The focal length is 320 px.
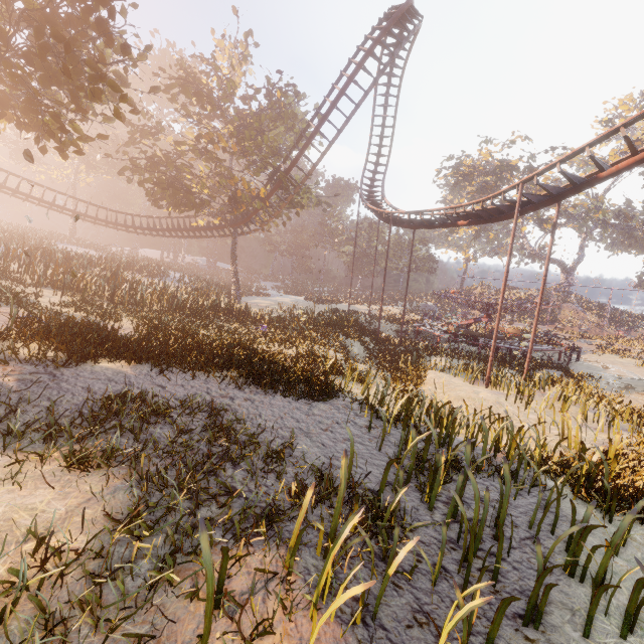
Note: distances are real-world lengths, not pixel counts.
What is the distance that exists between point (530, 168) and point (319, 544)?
50.5 m

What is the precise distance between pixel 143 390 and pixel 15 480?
277 cm

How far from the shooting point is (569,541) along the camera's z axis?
14.4 feet

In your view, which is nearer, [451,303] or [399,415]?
[399,415]

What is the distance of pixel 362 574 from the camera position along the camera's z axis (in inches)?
134

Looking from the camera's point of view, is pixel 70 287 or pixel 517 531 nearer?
pixel 517 531

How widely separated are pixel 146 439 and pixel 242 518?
197 centimetres

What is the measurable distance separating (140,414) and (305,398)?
412 centimetres

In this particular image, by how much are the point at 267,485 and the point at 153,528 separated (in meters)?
1.55

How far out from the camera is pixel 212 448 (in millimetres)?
5168

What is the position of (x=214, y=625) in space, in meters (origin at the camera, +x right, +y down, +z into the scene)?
(-0.87, 2.46, 2.61)

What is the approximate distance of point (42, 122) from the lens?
1031 centimetres

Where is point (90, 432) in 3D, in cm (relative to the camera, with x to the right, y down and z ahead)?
(-337, 160, 468)

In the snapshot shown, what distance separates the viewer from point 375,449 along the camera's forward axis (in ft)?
20.9

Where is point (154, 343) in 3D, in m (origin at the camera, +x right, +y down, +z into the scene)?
(-4.92, 0.64, 9.45)

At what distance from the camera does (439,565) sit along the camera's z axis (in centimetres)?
343

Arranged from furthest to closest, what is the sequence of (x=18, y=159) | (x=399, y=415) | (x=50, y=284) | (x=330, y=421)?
(x=18, y=159) → (x=50, y=284) → (x=399, y=415) → (x=330, y=421)

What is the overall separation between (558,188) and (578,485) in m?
12.8

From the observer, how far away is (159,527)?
124 inches

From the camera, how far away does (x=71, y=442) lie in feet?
13.3

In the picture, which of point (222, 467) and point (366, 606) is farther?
point (222, 467)

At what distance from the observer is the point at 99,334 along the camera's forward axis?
9031 mm

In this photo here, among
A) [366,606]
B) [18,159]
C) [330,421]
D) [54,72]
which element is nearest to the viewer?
[366,606]
